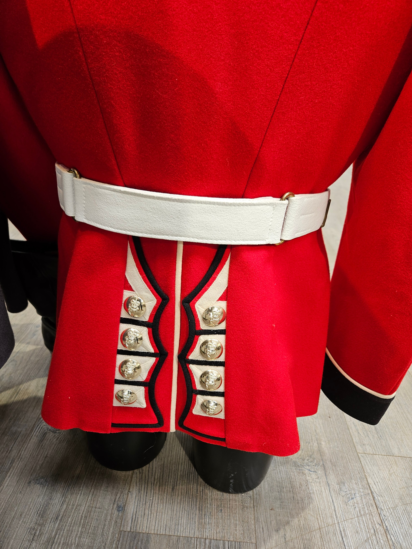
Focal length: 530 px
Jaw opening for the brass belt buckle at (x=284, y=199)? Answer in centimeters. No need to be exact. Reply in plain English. The true width of the brass belt buckle at (x=284, y=199) is 2cm.
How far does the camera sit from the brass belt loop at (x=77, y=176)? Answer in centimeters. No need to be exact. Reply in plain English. The distance from the camera to the brass belt loop at (x=77, y=176) is 63cm.
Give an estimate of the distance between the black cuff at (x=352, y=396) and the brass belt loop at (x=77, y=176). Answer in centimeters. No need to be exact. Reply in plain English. The black cuff at (x=352, y=396) and the brass belt loop at (x=77, y=176) sit about 46cm from each other.
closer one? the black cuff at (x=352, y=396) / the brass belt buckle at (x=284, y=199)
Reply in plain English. From the camera's viewpoint, the closer of the black cuff at (x=352, y=396) and the brass belt buckle at (x=284, y=199) is the brass belt buckle.
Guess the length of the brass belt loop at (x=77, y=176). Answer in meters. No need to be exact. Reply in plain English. Taking its longest dimension, the brass belt loop at (x=77, y=176) measures about 0.06m.
